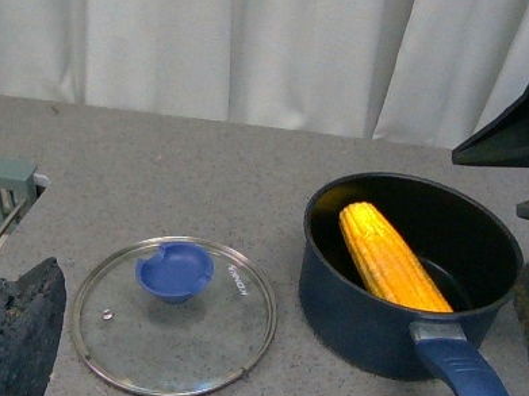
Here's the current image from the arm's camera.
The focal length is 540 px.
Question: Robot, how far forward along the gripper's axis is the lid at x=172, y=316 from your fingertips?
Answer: 10 inches

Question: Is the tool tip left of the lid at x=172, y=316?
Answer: nope

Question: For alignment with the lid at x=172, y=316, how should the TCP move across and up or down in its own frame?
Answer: 2 inches left; 10 inches down

